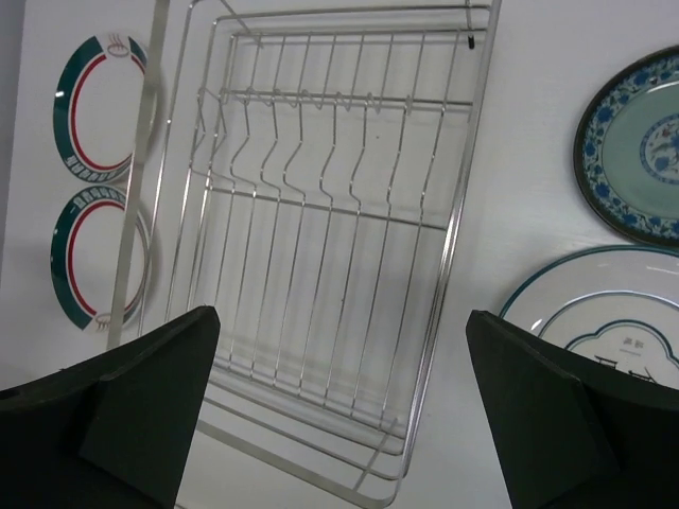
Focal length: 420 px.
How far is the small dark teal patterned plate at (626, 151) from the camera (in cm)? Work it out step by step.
True size ≈ 12.7 cm
Edge pixels: (626, 68), (626, 234)
Size in the image = 234 - 68 = 166 px
Depth = focal length * true size / size in the image = 420 * 12.7 / 166 = 32.1 cm
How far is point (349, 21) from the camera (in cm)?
42.3
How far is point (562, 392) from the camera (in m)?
0.085
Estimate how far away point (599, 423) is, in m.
0.073
